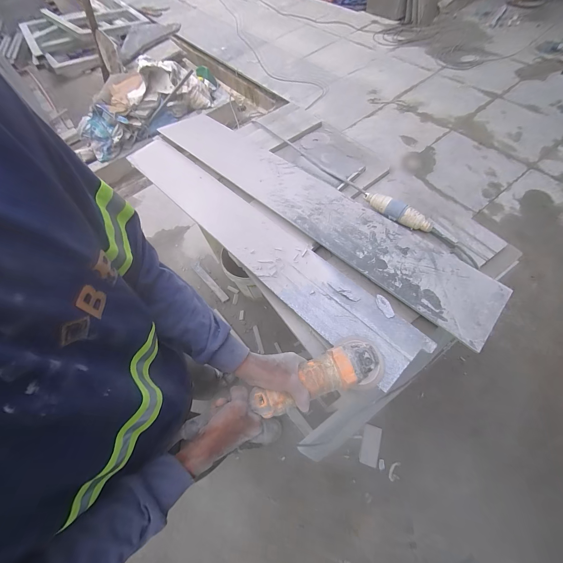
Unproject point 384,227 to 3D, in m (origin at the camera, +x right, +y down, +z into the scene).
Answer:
(0.278, -0.146, 0.715)

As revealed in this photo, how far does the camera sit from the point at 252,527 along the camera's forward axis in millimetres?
1039

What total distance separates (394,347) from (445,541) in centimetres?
97.9

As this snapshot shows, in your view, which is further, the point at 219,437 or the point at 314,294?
the point at 314,294

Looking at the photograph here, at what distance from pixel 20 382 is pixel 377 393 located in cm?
88.0

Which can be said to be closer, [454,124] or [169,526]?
[169,526]

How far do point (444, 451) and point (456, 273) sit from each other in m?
0.920

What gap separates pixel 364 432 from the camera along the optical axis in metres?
1.139

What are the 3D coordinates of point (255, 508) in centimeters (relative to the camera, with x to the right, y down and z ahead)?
(-10.4, 92.1, 107.2)

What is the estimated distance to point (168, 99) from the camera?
2.246 metres

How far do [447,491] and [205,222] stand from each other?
1365 millimetres

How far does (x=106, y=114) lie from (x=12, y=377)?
2.733 meters

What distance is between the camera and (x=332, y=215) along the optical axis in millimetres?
732

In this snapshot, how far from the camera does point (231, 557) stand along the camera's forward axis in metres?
0.998

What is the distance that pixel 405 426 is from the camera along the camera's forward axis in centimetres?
118.3

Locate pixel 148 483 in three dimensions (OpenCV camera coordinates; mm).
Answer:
(-166, 252, 329)

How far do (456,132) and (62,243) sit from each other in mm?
2767

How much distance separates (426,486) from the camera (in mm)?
1061

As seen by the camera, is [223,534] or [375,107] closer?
[223,534]

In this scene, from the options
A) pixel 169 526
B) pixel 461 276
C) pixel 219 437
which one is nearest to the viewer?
pixel 219 437

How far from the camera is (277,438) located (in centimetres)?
117.2

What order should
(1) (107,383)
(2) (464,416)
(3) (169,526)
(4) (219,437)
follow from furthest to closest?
(2) (464,416)
(3) (169,526)
(4) (219,437)
(1) (107,383)

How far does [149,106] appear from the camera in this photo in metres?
2.193
